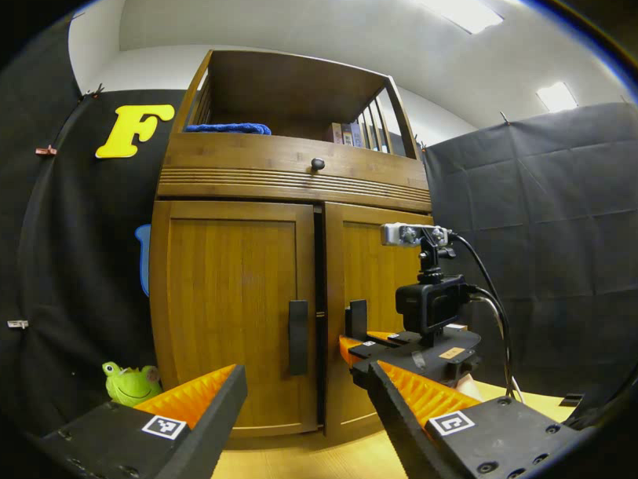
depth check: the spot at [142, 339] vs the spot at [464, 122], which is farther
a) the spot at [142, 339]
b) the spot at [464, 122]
b

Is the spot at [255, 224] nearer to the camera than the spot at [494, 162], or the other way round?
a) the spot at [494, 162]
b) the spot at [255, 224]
b

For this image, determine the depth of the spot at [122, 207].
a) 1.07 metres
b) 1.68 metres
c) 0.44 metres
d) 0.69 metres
d

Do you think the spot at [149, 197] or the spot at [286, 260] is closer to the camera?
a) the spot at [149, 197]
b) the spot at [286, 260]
b

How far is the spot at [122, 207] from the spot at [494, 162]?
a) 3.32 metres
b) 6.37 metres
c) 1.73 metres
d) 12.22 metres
c

